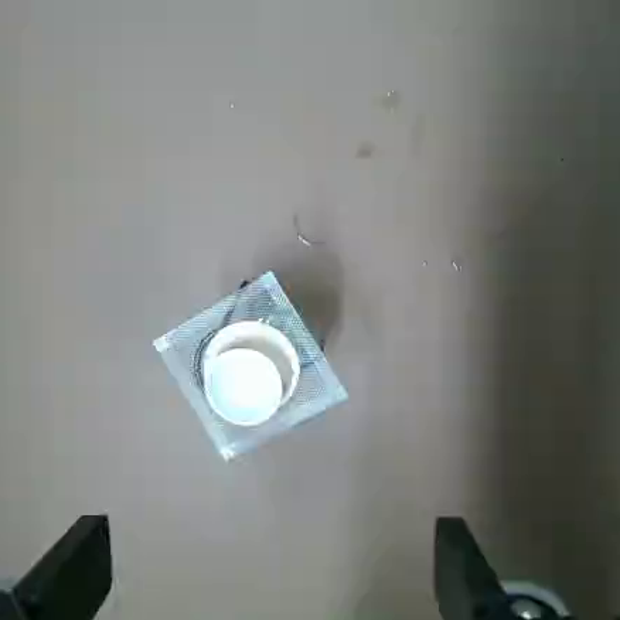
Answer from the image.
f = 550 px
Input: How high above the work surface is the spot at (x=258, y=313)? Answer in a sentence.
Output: Its height is 12.8 centimeters.
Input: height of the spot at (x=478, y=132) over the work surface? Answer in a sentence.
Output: It's 0.0 centimeters up.
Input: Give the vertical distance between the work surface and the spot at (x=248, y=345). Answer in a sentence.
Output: It's 13.0 centimeters up.
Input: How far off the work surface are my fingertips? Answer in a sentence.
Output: I'd estimate 44.6 centimeters.
